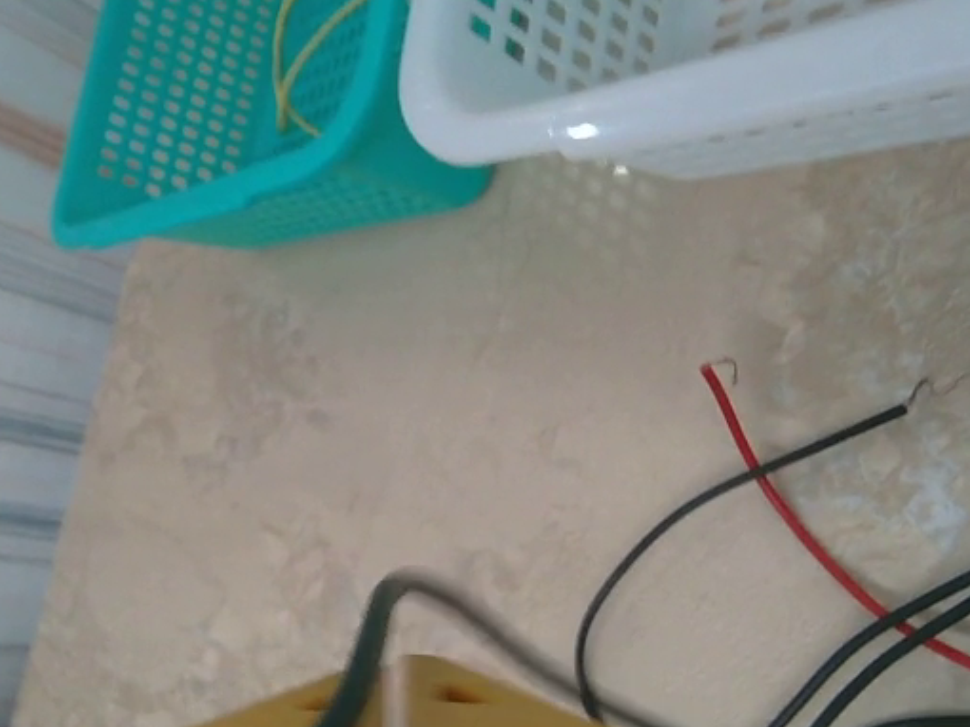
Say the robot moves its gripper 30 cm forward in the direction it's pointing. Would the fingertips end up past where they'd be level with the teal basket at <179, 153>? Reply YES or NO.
NO.
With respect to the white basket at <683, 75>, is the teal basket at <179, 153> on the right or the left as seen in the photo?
Left.
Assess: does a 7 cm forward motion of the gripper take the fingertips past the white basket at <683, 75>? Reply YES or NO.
NO.
